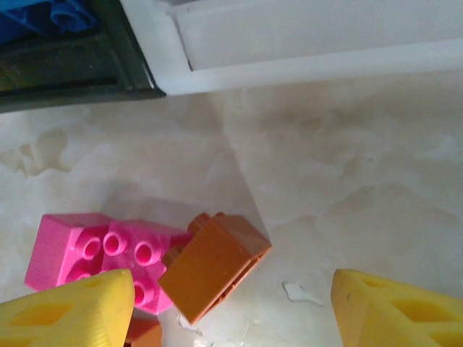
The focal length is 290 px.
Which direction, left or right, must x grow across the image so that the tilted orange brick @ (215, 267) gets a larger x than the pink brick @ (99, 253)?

Right.

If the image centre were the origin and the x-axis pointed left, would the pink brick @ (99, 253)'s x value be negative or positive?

Positive.

